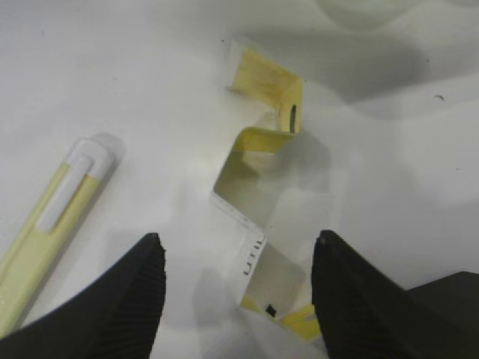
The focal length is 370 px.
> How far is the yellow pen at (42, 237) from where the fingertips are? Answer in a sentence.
The gap between the jaw tips and the yellow pen at (42, 237) is about 7.2 cm.
